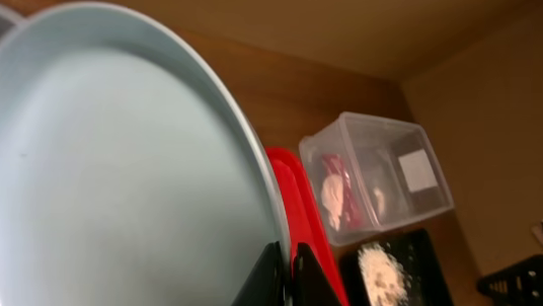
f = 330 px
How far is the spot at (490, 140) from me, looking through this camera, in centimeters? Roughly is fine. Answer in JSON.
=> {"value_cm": 79}
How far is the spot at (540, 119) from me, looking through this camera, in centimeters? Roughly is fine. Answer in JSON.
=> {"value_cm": 71}
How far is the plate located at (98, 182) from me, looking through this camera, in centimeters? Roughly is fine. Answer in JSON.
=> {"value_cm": 11}
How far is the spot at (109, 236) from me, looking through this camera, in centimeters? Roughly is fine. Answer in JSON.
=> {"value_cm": 11}
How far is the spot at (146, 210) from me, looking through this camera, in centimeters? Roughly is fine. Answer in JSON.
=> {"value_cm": 10}
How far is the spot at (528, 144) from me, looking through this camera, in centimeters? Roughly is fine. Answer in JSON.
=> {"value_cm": 73}
